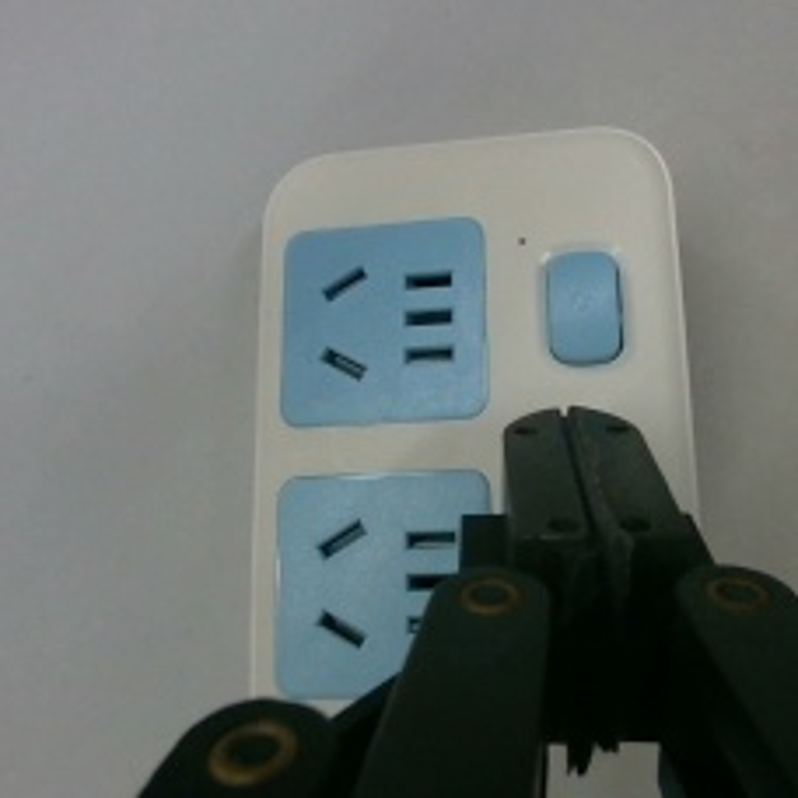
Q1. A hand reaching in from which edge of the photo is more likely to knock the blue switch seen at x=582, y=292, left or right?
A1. right

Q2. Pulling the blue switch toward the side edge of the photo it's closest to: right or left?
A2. right

